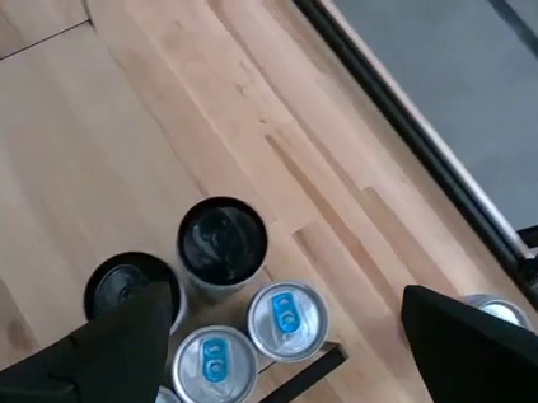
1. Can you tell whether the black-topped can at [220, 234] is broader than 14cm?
No
